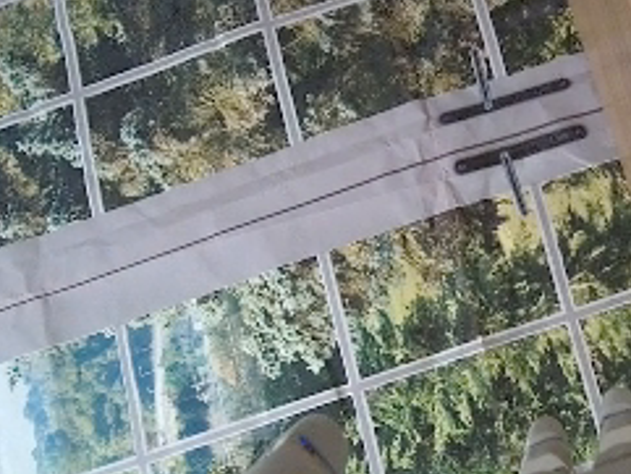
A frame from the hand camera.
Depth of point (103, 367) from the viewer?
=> 61 cm
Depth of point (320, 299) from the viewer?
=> 54 cm
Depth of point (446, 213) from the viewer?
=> 52 cm
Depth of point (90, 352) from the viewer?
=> 62 cm
